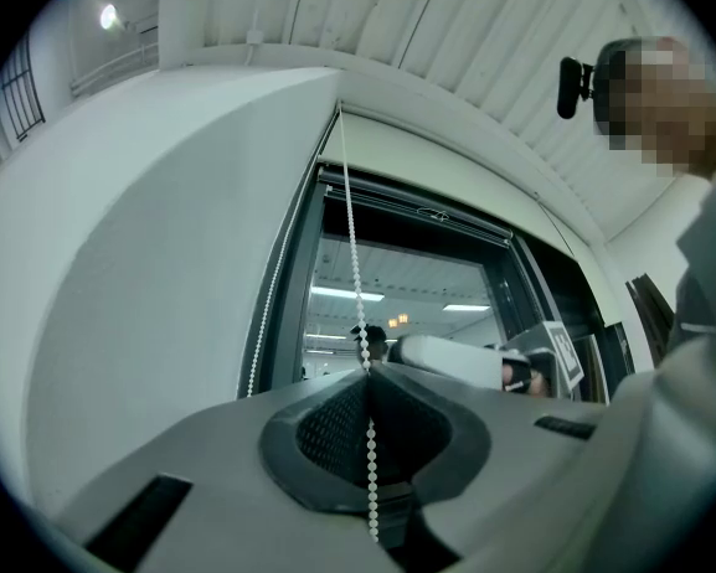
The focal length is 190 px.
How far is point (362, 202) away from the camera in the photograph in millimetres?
513

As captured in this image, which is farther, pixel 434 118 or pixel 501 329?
pixel 434 118

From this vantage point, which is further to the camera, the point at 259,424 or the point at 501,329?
the point at 501,329

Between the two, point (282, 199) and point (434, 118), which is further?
point (434, 118)

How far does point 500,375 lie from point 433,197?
62.6 cm

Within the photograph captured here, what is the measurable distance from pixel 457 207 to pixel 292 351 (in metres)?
0.695

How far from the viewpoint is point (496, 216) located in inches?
24.91

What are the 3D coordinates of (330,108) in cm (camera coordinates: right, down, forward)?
(-12.8, -77.3, 61.4)

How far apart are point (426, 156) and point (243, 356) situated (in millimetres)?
955

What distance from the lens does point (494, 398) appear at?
0.054 meters

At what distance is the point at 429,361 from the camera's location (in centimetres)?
11.9

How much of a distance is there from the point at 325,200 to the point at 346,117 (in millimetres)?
665

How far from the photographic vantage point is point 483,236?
2.063 feet

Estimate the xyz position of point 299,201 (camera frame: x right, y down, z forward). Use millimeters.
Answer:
(-134, -192, 391)

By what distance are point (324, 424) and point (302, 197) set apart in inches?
17.57

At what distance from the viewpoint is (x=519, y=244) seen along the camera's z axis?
632 millimetres

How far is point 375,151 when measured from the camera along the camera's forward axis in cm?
58.0

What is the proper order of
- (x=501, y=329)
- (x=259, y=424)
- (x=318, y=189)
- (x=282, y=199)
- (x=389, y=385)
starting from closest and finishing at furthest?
(x=259, y=424), (x=389, y=385), (x=282, y=199), (x=318, y=189), (x=501, y=329)

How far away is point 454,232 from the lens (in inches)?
23.54

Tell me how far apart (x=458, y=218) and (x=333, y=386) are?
698 millimetres

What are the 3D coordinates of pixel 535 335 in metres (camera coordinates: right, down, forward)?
(0.157, 0.046, 0.125)

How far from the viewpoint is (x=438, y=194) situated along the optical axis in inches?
22.65

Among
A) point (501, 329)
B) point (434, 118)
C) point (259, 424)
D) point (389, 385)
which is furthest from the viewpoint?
point (434, 118)
